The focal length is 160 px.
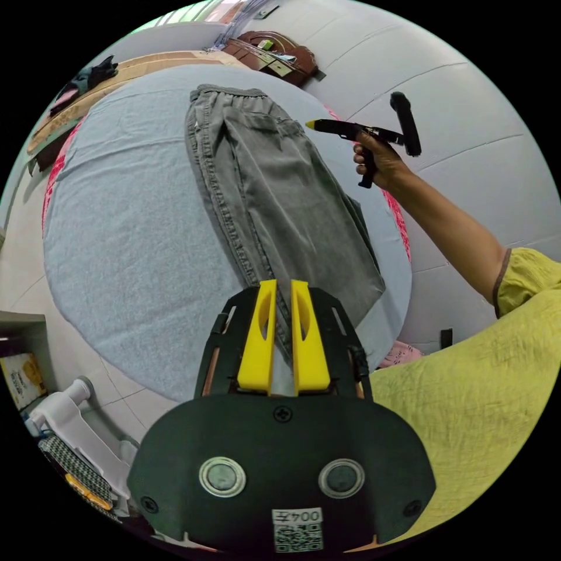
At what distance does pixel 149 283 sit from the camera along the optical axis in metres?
0.156

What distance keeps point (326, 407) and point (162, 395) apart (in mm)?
207

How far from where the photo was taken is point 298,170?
0.298 meters

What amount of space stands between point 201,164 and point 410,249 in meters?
1.264

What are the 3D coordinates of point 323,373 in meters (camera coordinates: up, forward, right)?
(-0.038, 0.064, 0.017)

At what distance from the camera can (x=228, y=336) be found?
0.078 metres

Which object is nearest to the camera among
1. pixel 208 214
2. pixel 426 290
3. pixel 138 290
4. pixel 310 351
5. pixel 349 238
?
pixel 310 351

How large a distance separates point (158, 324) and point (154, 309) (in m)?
0.018

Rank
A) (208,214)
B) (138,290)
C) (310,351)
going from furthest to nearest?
(208,214) → (138,290) → (310,351)

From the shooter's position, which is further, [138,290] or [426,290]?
[426,290]

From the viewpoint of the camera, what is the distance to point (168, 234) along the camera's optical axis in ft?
0.573

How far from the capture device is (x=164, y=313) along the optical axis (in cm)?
16.2

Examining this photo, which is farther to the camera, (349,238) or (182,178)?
(349,238)

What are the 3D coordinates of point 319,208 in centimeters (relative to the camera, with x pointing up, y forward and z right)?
(16.4, 32.2, 7.5)

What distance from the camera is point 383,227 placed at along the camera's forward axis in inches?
21.97

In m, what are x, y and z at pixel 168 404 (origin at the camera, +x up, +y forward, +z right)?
(-0.145, 0.140, -0.142)

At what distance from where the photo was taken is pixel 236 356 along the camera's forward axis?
69 millimetres

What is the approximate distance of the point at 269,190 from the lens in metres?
0.232

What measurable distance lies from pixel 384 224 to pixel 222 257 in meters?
0.650

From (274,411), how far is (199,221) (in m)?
0.232

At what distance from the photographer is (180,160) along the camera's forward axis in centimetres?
18.7

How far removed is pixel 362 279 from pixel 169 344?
402 millimetres

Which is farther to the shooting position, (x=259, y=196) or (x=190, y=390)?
(x=259, y=196)
